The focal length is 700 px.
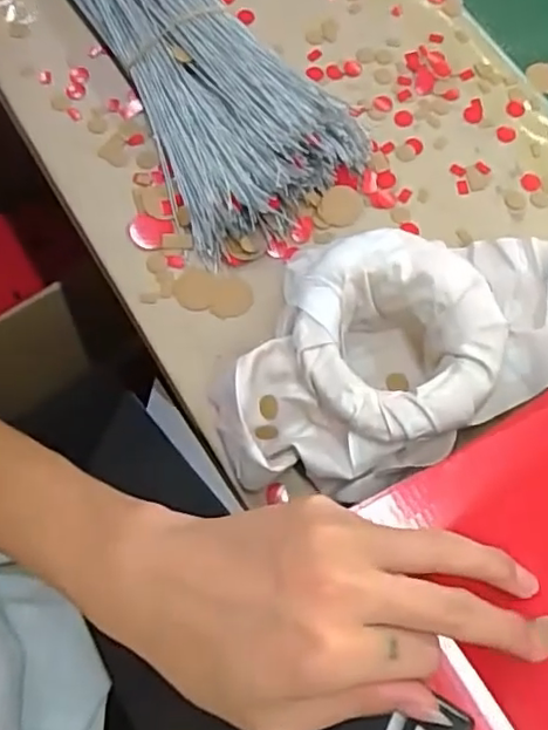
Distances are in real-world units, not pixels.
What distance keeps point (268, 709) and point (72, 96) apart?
427mm

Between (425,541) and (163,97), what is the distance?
34.9 cm

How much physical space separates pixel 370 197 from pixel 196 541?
0.933 ft

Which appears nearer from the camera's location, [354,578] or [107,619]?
[354,578]

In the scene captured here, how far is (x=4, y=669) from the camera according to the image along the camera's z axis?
1.232 ft

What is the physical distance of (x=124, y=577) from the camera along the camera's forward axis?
27.8 cm

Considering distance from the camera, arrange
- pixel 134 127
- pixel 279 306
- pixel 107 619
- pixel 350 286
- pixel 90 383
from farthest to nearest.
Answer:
pixel 90 383, pixel 134 127, pixel 279 306, pixel 350 286, pixel 107 619

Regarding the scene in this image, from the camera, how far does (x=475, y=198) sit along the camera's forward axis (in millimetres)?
471

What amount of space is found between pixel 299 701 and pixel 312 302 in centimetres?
20.1

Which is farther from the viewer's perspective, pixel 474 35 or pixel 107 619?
pixel 474 35

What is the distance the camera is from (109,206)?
0.476m

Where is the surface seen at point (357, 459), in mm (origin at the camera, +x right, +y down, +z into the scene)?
(46, 51, 381)

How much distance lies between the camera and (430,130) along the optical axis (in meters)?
0.488

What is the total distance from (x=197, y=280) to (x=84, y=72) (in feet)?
0.617

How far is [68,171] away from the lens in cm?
48.8

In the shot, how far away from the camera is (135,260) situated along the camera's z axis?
45.9 centimetres

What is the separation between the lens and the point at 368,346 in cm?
43.3

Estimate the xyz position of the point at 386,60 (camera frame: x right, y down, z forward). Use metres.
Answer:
(0.085, -0.229, 0.505)

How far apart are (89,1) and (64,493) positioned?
374 mm

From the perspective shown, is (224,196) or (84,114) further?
(84,114)

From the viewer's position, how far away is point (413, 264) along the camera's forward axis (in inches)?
15.09

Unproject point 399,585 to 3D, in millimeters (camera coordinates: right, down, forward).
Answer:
(46, 79, 255)

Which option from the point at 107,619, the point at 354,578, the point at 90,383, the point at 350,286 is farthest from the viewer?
the point at 90,383
